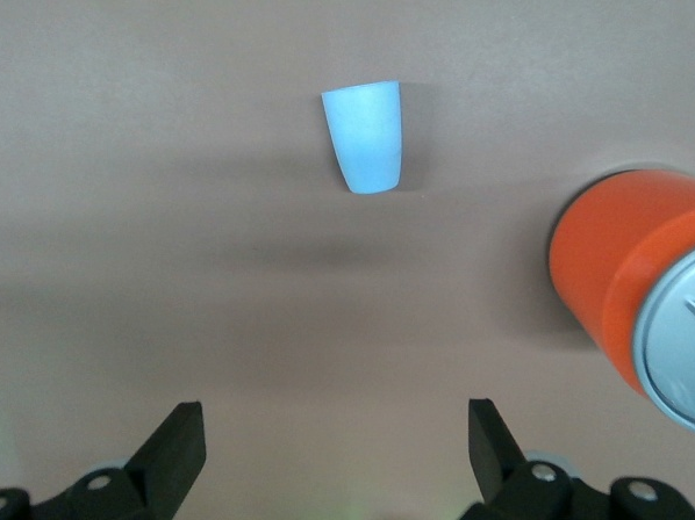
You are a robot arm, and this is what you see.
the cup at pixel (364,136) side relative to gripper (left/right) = Right
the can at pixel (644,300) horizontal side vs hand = Right
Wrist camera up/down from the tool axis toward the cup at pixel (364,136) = Up
